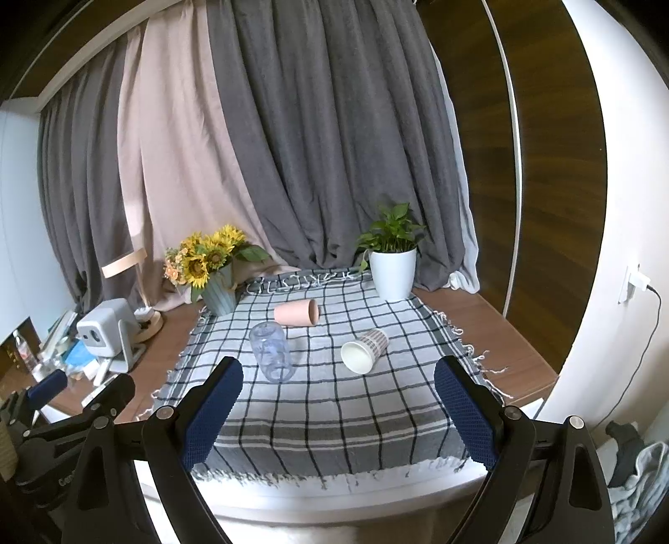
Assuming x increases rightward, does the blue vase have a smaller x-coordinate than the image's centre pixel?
yes
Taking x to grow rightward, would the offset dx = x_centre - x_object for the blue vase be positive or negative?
positive
